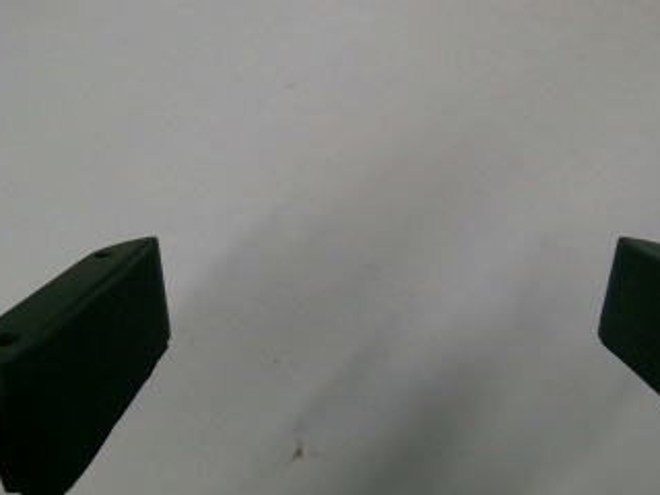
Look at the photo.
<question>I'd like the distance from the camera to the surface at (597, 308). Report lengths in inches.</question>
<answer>About 5.4 inches.</answer>
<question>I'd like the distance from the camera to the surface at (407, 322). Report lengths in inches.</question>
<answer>About 5.7 inches.</answer>
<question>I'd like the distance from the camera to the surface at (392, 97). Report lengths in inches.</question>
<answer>About 7.0 inches.</answer>
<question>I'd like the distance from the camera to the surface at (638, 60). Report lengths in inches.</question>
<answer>About 6.3 inches.</answer>
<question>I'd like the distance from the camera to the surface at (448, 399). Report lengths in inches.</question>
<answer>About 5.3 inches.</answer>
